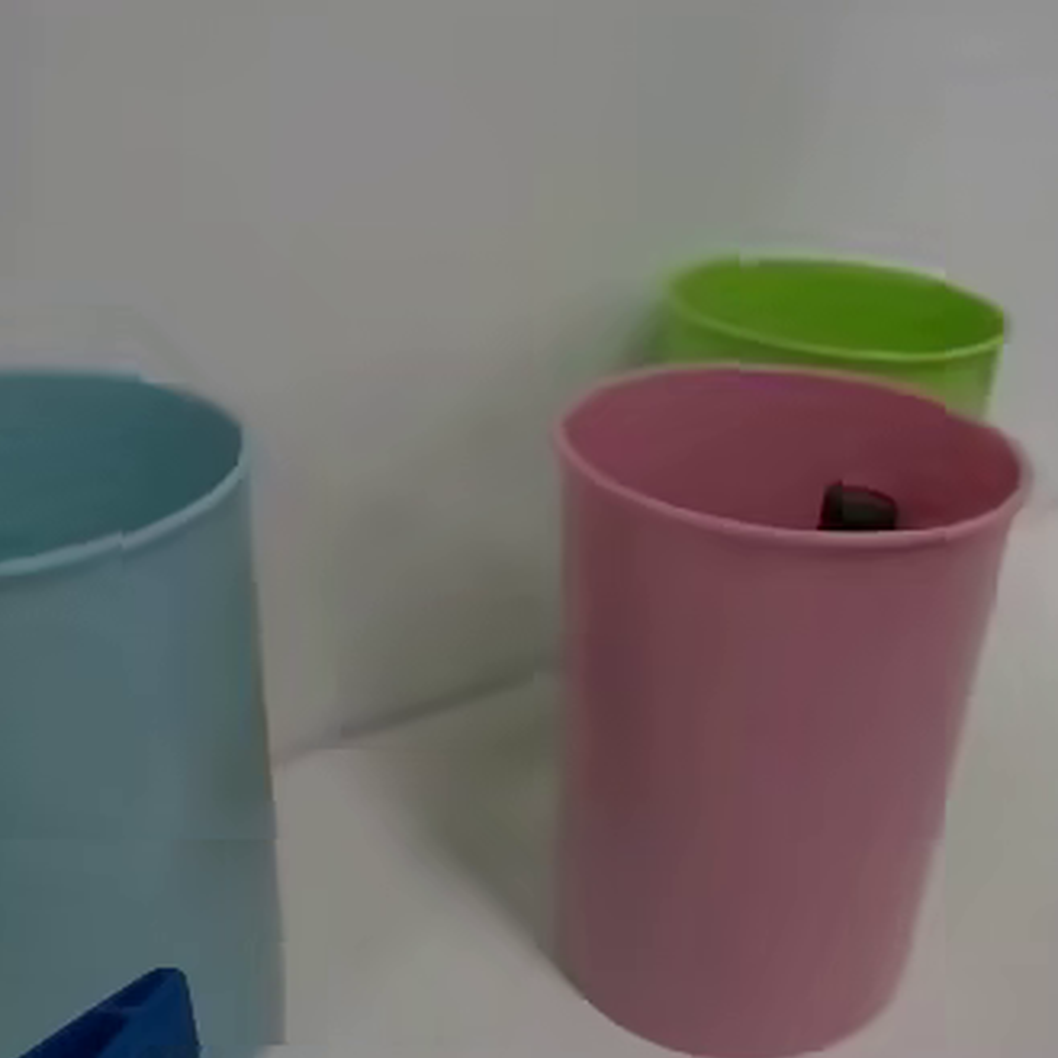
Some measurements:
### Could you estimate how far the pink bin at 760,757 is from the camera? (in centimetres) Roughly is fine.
around 41 centimetres

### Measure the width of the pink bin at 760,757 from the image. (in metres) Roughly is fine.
around 0.14 metres

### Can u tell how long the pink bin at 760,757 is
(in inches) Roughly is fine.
around 10 inches

